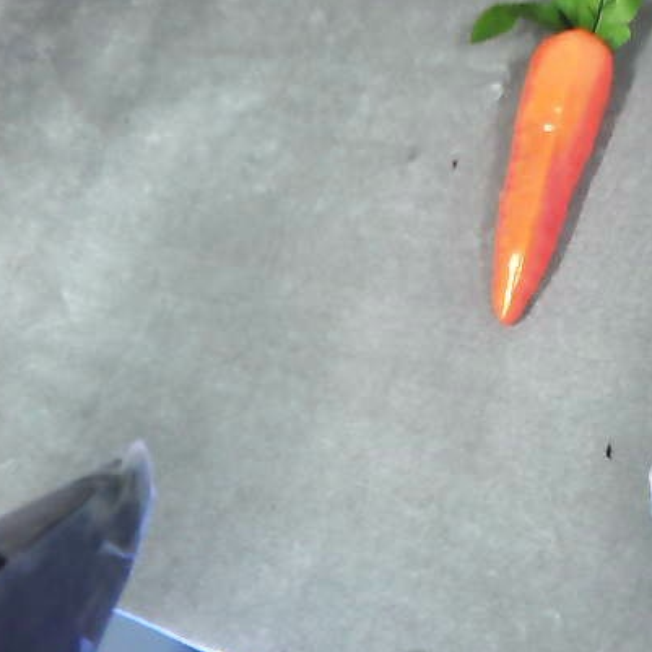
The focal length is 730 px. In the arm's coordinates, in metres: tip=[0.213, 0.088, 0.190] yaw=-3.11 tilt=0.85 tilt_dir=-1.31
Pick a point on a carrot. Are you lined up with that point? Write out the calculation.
Carrot: pixel (548, 147)
Where the gripper would land if it went straight down: (515, 590)
Error right in the picture ≈ 0.030 m
Error up in the picture ≈ 0.181 m
Picture right, in the arm's axes = (cos(yaw), sin(yaw)) = (cos(-3.11), sin(-3.11)) = (-1.000, -0.032)
Picture up, in the arm's axes = (-sin(yaw), cos(yaw)) = (0.032, -1.000)
Move = error right × picture right + error up × picture up = 0.030 × (-1.000, -0.032) + 0.181 × (0.032, -1.000) = (-0.024, -0.182) m
Goal = tip + move = (0.213, 0.088) + (-0.024, -0.182) = (0.189, -0.094) m
Length of the move = √((-0.024)² + (-0.182)²) = 0.184 m
Lined up (within 0.02 m)? 0.184 ≥ 0.02, so no
